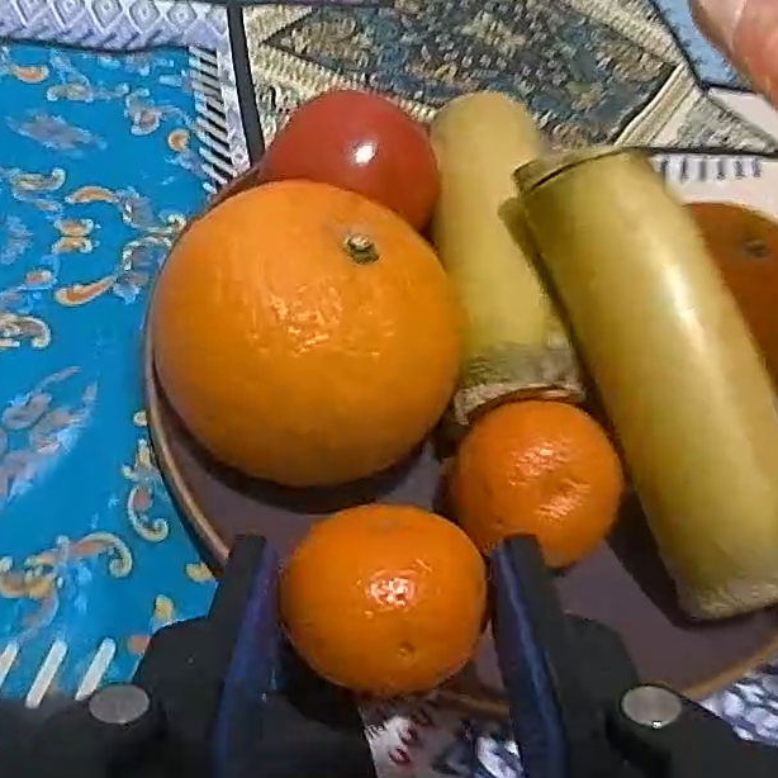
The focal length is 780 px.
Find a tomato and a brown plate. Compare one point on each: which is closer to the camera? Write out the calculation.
Tomato: at (357, 153), depth ≈ 19.3 cm
Brown plate: at (719, 660), depth ≈ 15.3 cm
Compare the depths: 15.3 < 19.3
Closer: brown plate
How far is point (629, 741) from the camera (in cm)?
7.2
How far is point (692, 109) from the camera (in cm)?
34.7
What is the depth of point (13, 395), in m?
0.169
